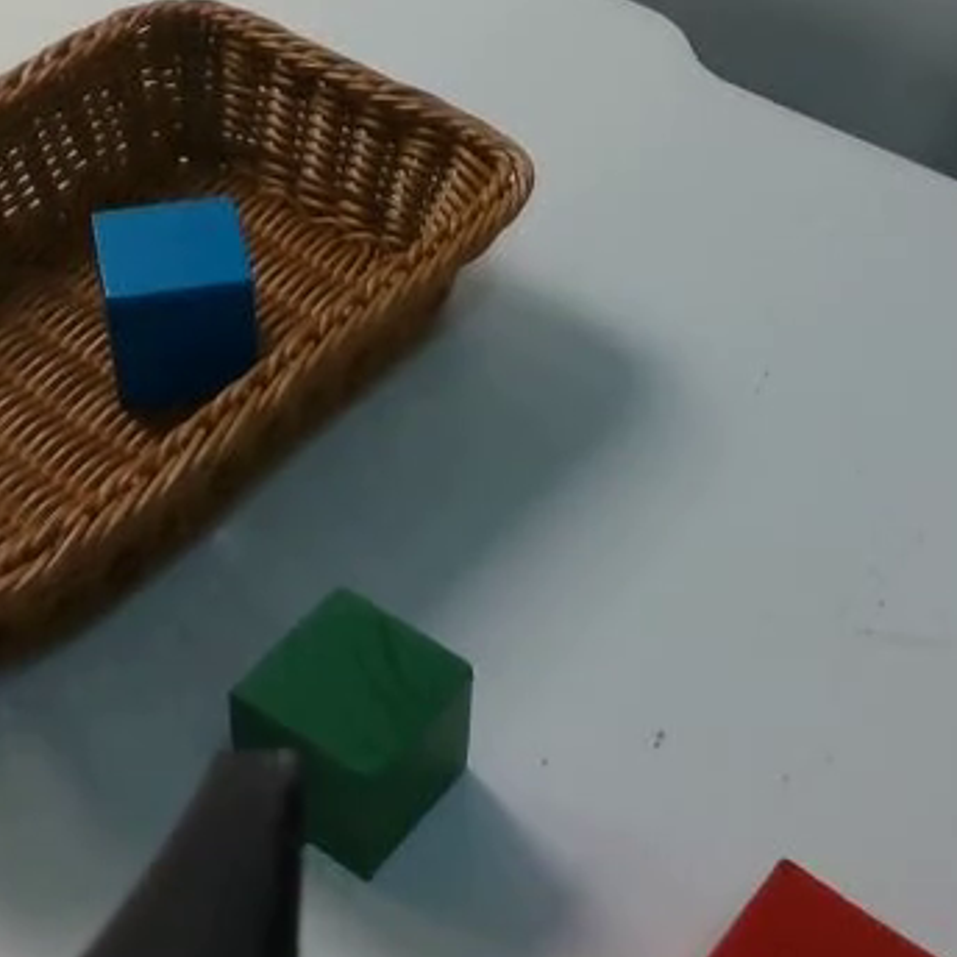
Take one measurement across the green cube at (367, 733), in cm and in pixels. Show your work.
Real size: about 6.8 cm
Opposite edges: (272, 648), (440, 798)
Size in pixels = sqrt((440 - 272)^2 + (798 - 648)^2) = 225 px
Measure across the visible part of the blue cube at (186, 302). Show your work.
Real size: about 4.9 cm
Opposite edges: (108, 316), (253, 291)
Size in pixels = sqrt((253 - 108)^2 + (316 - 291)^2) = 147 px
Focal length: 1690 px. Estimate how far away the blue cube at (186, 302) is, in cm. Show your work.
Depth = focal length * real size / size in pixels = 1690 * 4.9 / 147 = 56.3 cm
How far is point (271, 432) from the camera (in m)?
0.580
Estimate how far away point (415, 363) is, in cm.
63.6
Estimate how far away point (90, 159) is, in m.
0.678
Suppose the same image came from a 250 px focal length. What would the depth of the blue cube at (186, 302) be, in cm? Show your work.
Depth = focal length * real size / size in pixels = 250 * 4.9 / 147 = 8.3 cm
